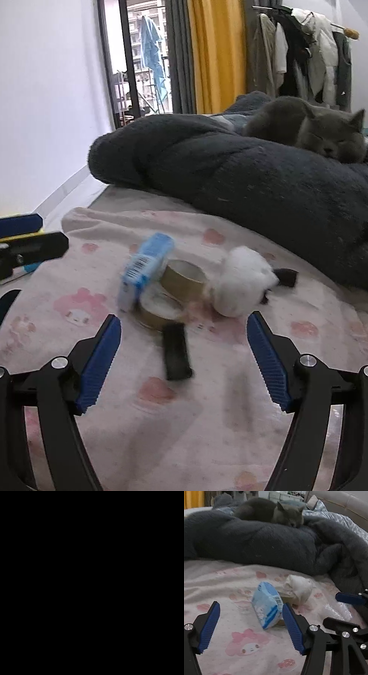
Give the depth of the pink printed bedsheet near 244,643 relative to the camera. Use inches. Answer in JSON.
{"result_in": 6.8}
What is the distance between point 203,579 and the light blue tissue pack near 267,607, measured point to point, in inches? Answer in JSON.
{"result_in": 6.4}
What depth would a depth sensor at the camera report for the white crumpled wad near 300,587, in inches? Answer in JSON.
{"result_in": 10.0}
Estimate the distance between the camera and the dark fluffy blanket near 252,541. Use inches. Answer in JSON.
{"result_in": 12.2}
